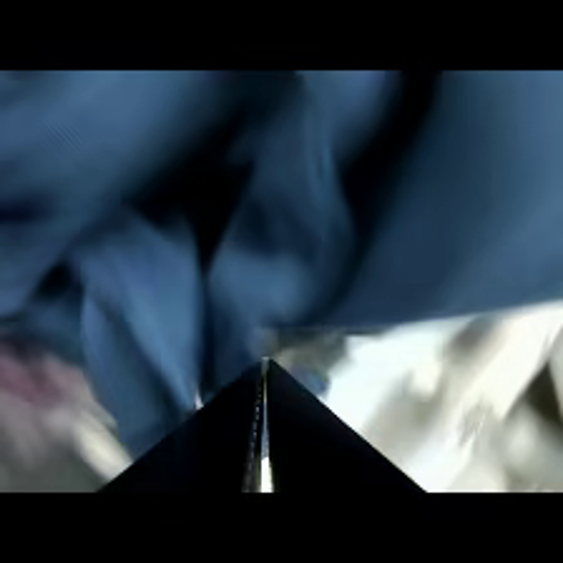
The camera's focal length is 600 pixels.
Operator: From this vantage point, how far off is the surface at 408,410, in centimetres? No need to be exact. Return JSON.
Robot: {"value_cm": 43}
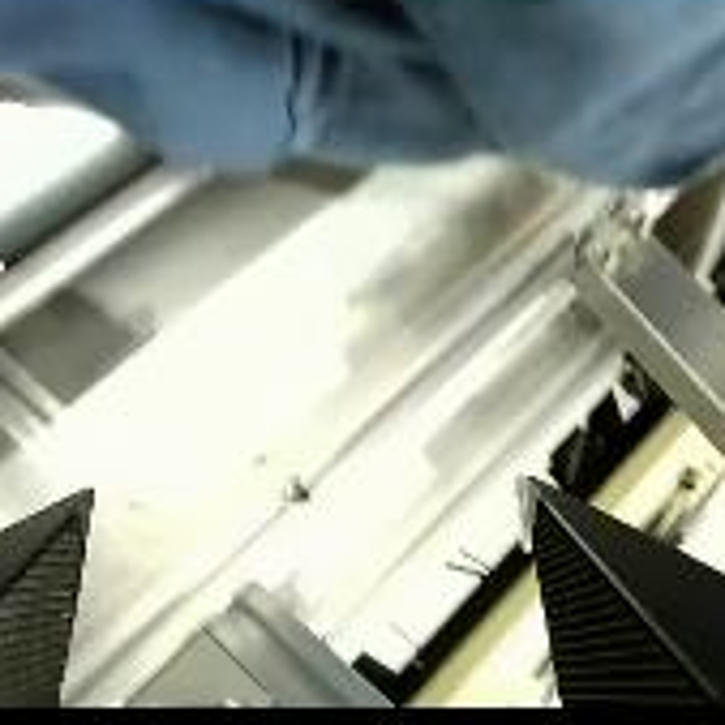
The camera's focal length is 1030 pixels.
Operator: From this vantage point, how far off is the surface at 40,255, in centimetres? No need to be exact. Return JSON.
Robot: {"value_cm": 21}
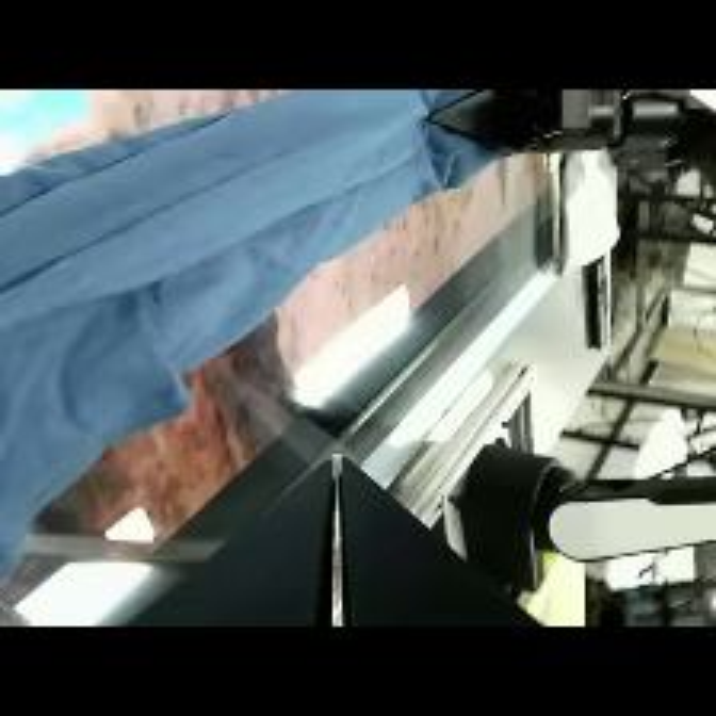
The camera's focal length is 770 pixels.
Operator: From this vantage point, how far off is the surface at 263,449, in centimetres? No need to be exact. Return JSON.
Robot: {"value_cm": 53}
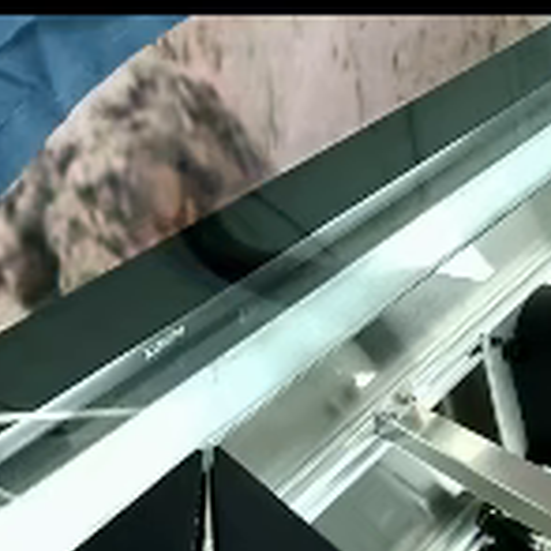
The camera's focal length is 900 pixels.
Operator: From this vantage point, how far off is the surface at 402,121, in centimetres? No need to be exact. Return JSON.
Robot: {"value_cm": 61}
